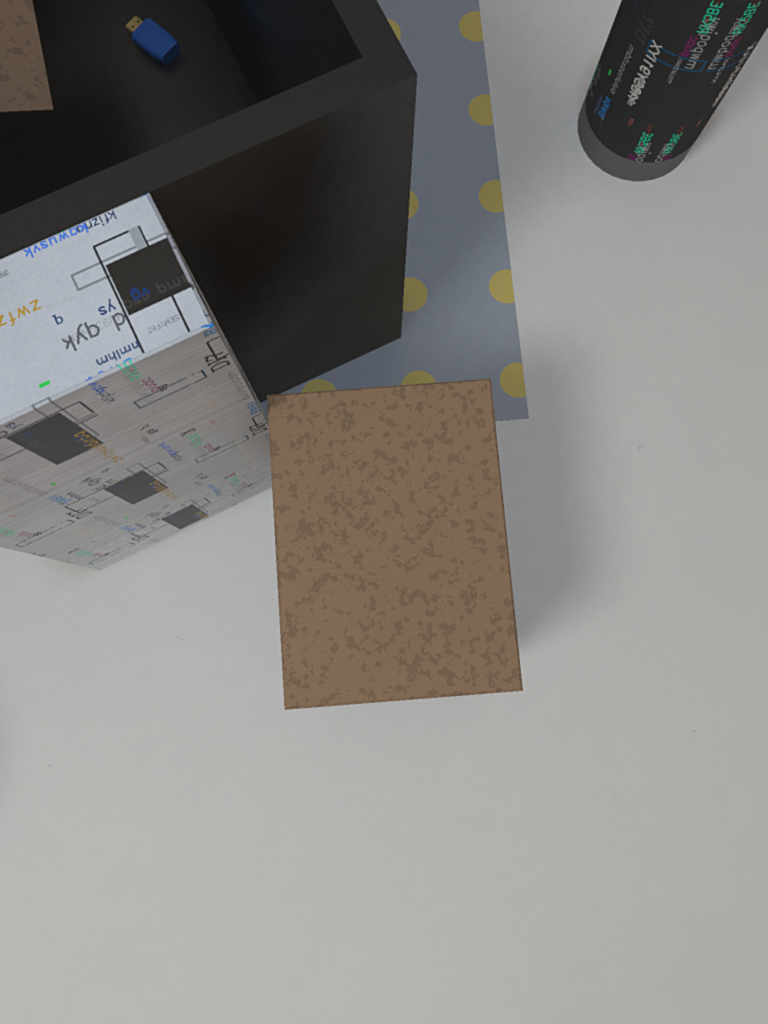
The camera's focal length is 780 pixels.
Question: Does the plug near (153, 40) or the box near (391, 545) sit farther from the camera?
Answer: the plug

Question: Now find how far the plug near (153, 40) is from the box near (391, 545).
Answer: approx. 11.4 inches

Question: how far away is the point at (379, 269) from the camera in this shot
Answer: approx. 11.1 inches

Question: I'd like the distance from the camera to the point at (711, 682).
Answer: approx. 13.1 inches

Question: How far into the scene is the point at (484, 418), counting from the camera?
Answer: approx. 9.9 inches

